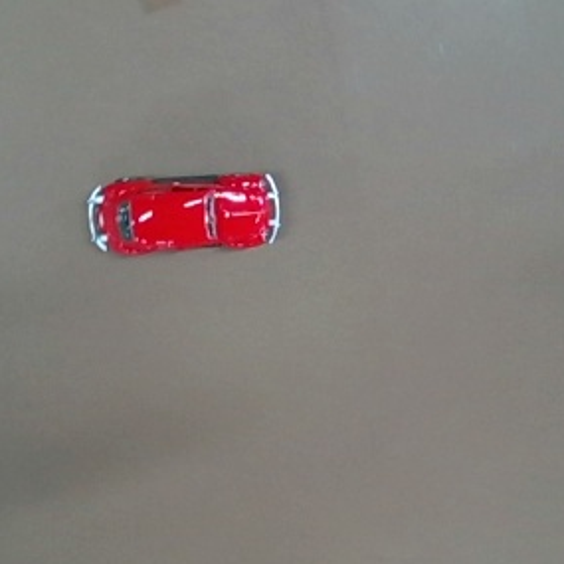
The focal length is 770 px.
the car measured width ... 0.043 meters
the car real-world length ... 0.120 meters
